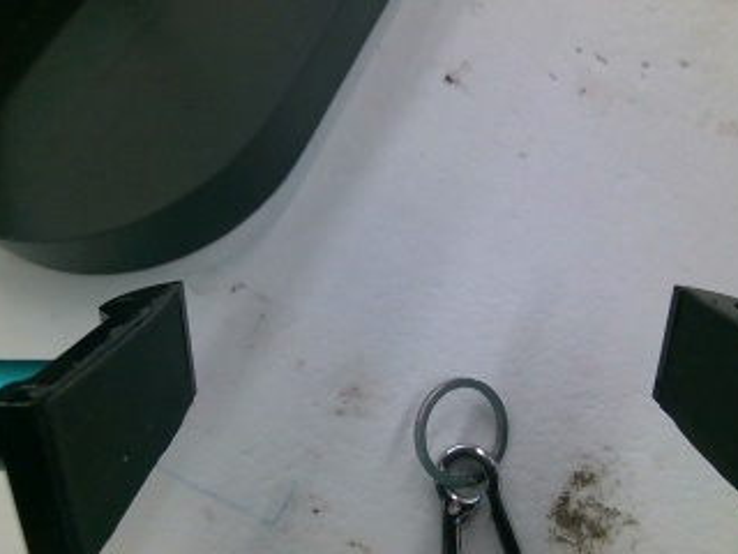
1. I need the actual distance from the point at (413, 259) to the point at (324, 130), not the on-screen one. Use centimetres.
Approx. 6.5 cm
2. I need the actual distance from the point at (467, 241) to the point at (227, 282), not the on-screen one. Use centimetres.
Approx. 8.4 cm
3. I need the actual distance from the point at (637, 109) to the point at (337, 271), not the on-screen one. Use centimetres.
Approx. 12.7 cm
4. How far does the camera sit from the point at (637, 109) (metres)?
Approx. 0.184 m
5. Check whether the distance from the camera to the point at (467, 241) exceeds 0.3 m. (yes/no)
No
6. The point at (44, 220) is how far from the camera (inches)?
Approx. 7.4 in
